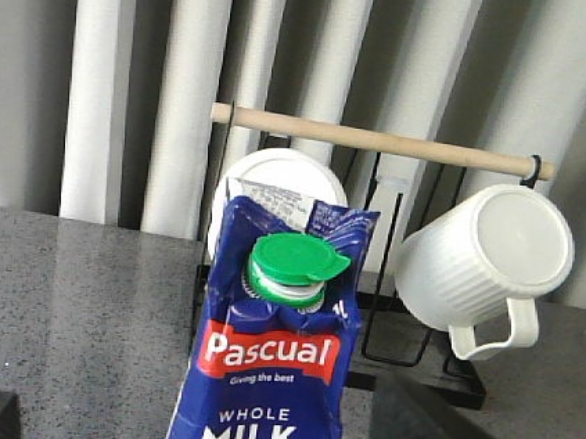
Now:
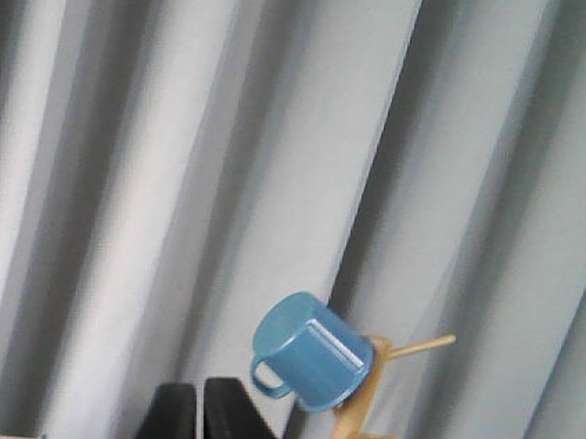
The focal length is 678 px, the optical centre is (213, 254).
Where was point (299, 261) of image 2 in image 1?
out of view
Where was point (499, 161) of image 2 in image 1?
out of view
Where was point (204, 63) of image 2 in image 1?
out of view
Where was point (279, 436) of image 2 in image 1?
out of view
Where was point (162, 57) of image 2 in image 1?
out of view
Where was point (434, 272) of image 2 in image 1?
out of view
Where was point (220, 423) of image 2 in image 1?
on the gripper
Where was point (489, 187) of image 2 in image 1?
out of view
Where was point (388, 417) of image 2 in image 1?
out of view
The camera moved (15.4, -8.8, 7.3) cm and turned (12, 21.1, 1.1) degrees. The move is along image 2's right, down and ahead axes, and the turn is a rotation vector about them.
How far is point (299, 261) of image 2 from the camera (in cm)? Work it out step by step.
Same point in image 1: out of view, so can't triangulate
Estimated depth ≈ 63.9 cm
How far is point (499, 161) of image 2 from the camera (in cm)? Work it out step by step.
Same point in image 1: out of view, so can't triangulate
Estimated depth ≈ 65.8 cm
